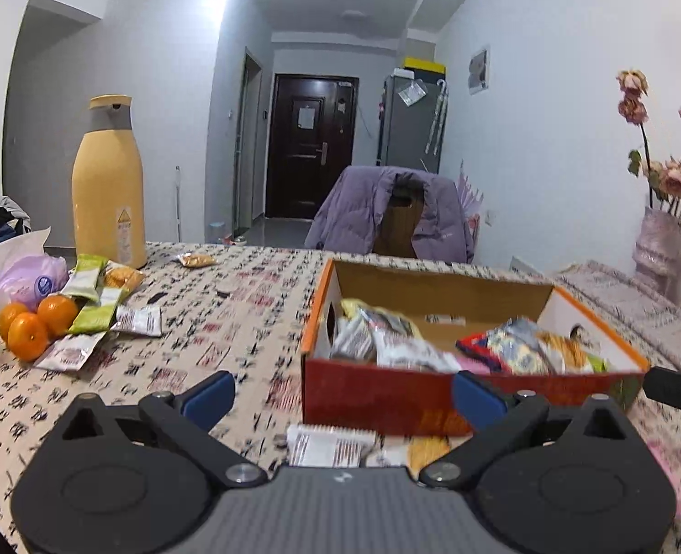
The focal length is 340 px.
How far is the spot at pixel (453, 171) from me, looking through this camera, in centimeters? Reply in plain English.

From the viewpoint of this photo, the spot at pixel (453, 171) is 262.1 cm away.

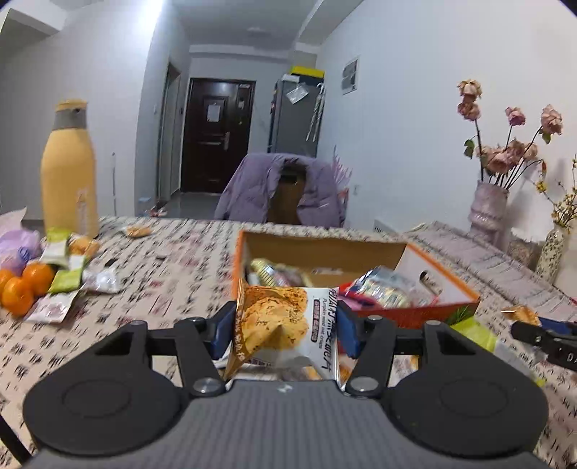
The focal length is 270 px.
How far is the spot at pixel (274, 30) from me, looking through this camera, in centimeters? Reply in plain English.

From the viewpoint of this photo, the spot at pixel (274, 30) is 297.7 cm away.

